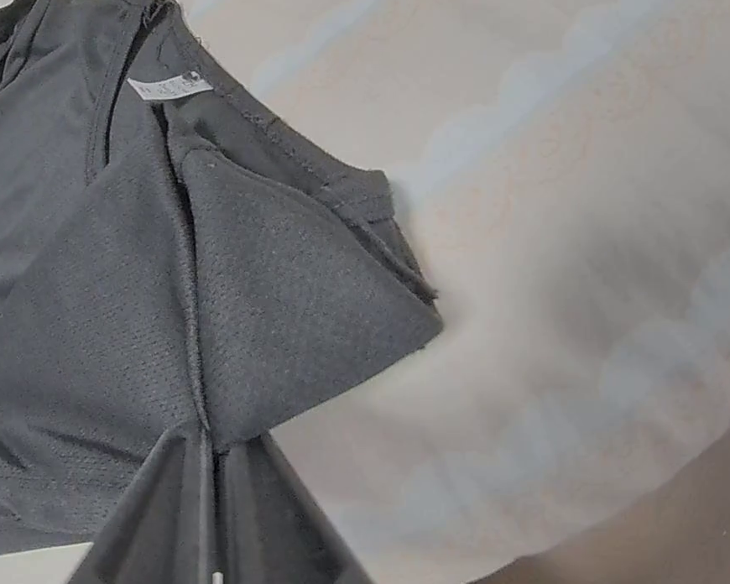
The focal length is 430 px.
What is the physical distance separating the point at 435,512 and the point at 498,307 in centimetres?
5.3

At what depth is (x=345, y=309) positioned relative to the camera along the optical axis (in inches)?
4.30

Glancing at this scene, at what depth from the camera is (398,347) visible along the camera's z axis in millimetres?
112

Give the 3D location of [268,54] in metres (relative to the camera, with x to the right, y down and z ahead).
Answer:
(-0.034, -0.096, 0.158)

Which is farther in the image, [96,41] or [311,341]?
[96,41]

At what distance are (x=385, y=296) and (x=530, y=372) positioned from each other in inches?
1.61

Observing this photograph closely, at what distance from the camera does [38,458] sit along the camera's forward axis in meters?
0.128

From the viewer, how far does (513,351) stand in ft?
0.373

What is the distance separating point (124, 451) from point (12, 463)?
0.207ft

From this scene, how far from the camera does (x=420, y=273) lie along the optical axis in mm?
121

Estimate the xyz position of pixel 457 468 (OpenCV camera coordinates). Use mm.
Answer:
(24, 44, 112)

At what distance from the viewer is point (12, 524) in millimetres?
126

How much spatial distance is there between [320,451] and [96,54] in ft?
0.729

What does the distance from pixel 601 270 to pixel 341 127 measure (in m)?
0.088

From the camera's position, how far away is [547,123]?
12.2 cm

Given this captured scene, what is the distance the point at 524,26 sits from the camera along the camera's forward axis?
130mm

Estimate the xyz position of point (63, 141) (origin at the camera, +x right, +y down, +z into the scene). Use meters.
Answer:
(-0.150, -0.074, 0.174)

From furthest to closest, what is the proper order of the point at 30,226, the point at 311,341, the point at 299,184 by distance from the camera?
the point at 30,226
the point at 299,184
the point at 311,341

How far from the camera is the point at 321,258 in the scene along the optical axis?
11.1 cm

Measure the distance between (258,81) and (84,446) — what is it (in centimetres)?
15.1

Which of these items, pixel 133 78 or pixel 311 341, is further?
pixel 133 78

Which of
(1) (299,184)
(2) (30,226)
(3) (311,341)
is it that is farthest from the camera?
(2) (30,226)

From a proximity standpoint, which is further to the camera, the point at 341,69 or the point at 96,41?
the point at 96,41
